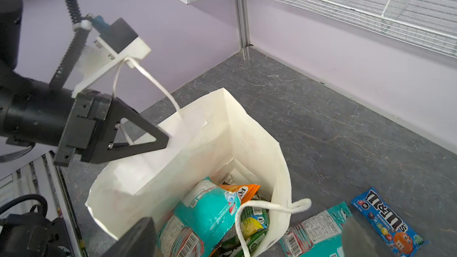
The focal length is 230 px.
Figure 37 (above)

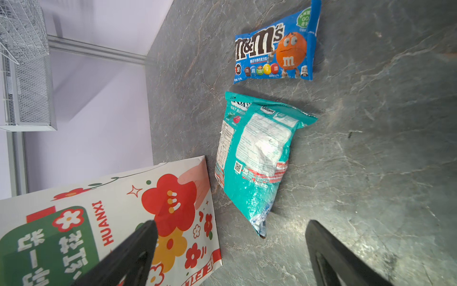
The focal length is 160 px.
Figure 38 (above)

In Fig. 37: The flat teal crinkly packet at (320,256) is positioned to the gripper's right.
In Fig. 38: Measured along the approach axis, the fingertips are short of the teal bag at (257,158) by 9 cm.
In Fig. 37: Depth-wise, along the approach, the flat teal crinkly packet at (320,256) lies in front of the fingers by 17 cm.
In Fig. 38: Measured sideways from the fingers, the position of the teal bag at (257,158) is 3 cm right.
